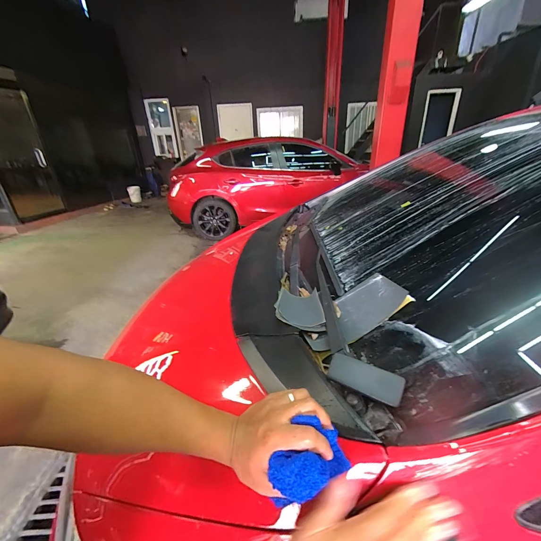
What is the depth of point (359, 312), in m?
0.574
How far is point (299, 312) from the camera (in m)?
0.624
